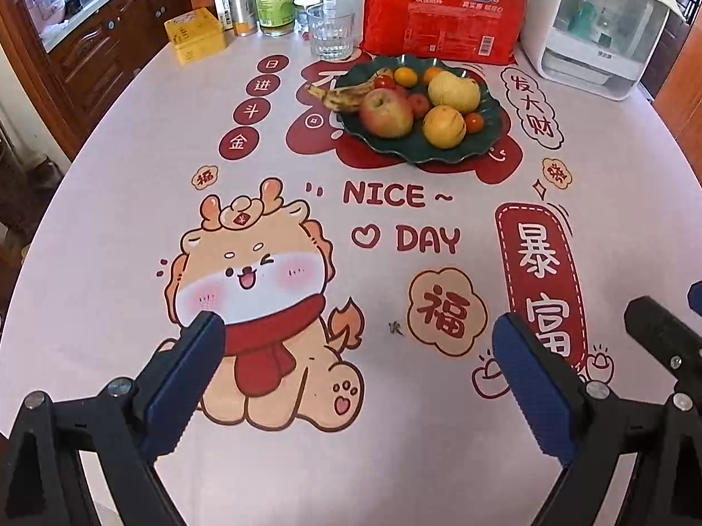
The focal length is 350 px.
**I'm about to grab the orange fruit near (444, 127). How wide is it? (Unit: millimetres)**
53 mm

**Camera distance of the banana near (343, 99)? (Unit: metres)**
0.414 m

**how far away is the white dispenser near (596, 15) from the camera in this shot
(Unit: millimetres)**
420 mm

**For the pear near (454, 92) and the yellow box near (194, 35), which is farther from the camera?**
the yellow box

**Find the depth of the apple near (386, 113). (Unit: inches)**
15.2 in

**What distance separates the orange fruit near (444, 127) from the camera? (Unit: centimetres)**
38.7 cm

